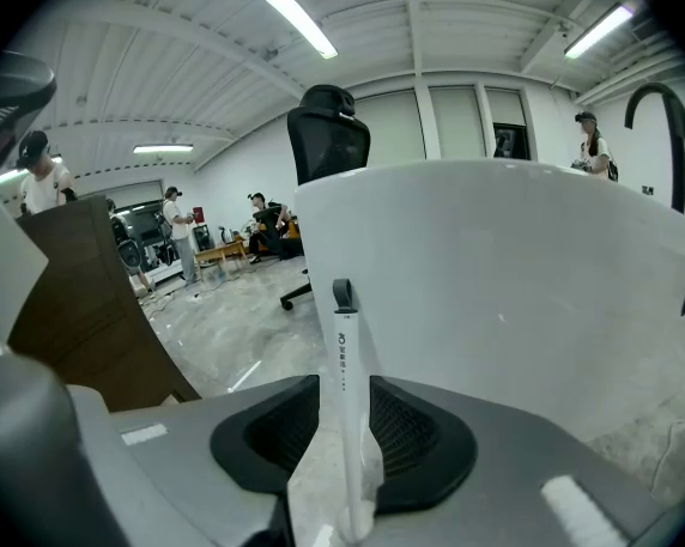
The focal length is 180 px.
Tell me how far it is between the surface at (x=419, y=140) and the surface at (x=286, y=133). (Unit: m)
2.38

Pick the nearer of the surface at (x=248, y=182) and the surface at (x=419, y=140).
surface at (x=419, y=140)

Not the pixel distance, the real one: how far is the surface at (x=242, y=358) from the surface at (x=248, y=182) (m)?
4.00

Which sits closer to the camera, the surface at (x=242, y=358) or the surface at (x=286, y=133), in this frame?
surface at (x=242, y=358)

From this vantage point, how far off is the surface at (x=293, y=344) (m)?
0.78

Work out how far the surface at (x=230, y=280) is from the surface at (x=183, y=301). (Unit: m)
0.61

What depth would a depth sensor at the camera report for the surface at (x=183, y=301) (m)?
1.65

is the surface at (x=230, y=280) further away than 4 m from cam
no

